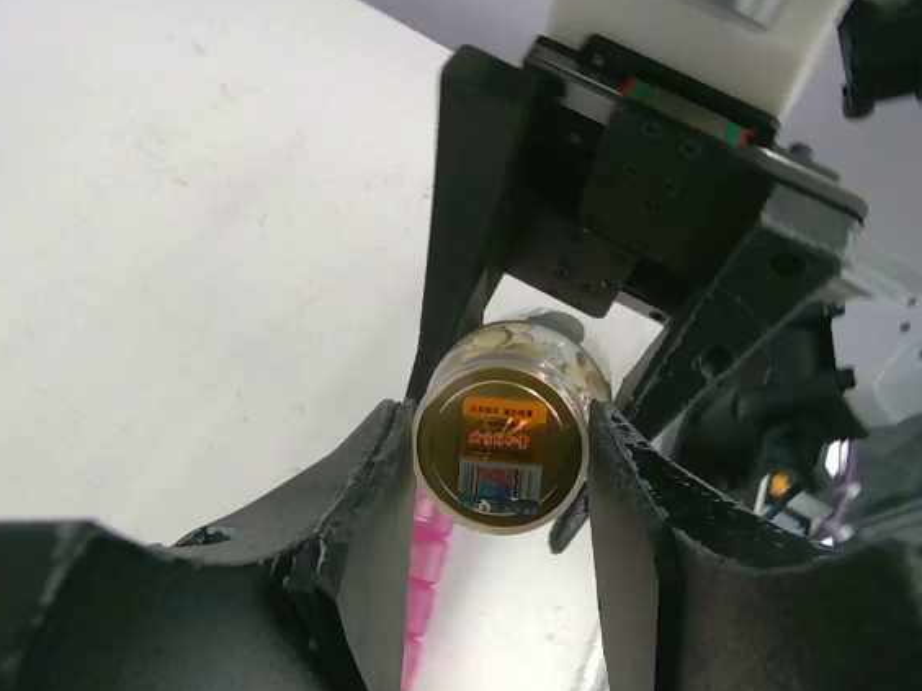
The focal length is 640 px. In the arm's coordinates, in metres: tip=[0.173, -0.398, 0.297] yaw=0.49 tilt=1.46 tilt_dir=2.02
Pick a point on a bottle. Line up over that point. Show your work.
Bottle: at (502, 412)
Where the gripper would land: (506, 415)
Error right in the image ≈ -0.003 m
Error up in the image ≈ -0.004 m
Image right, in the arm's axes = (cos(yaw), sin(yaw)) = (cos(0.49), sin(0.49)) = (0.882, 0.471)
Image up, in the arm's axes = (-sin(yaw), cos(yaw)) = (-0.471, 0.882)
Move = error right × image right + error up × image up = -0.003 × (0.882, 0.471) + (-0.004) × (-0.471, 0.882) = (-0.001, -0.005) m
New position = tip + move = (0.173, -0.398) + (-0.001, -0.005) = (0.172, -0.403) m
Distance to move = √((-0.001)² + (-0.005)²) = 0.005 m
Lined up to begin with (within 0.02 m)? 0.005 < 0.02, so yes
